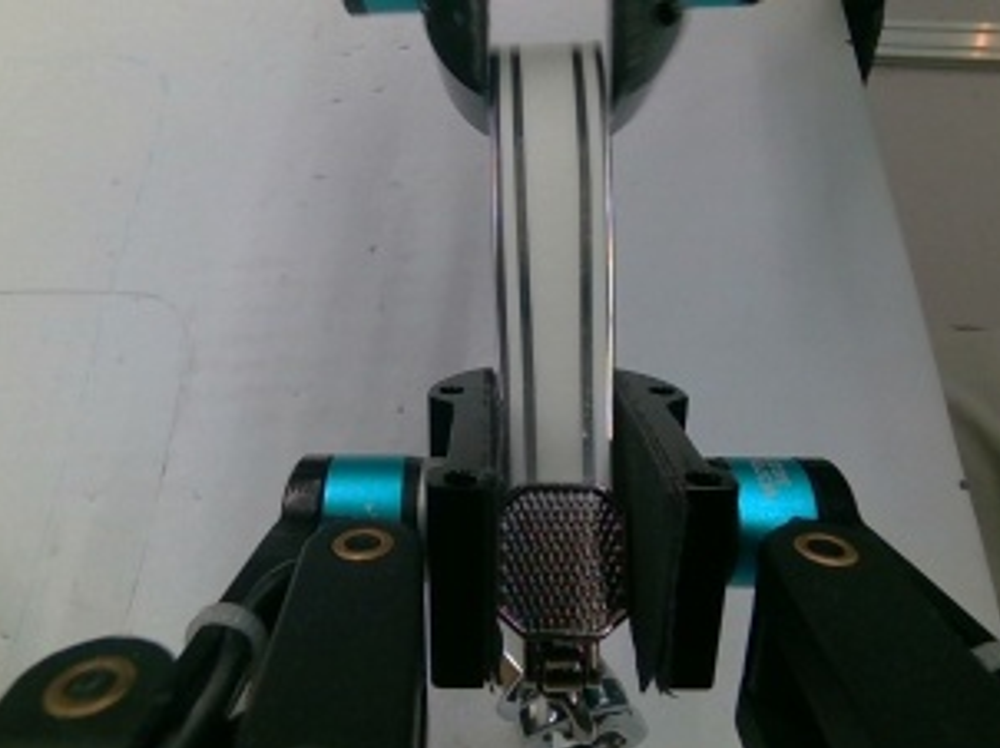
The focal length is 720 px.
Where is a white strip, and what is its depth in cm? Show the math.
Pixel: (551, 87)
Edge pixels: (548, 47), (557, 480)
Size in pixels = √((557 − 548)² + (480 − 47)²) = 433 px
Physical size ≈ 5.8 cm
Distance = focal length × physical size / size in pixels = 720 × 5.8 / 433 = 9.6 cm
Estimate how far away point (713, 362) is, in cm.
25.0
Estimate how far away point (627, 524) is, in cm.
8.6
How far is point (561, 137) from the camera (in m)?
0.094
